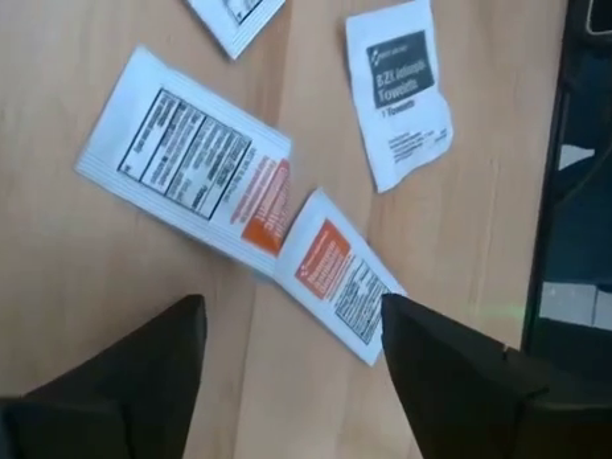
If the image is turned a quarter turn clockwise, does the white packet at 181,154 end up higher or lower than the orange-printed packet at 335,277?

higher

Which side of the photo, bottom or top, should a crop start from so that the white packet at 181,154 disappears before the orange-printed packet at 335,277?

top

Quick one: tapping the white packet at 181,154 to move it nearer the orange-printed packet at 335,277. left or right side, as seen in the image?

left

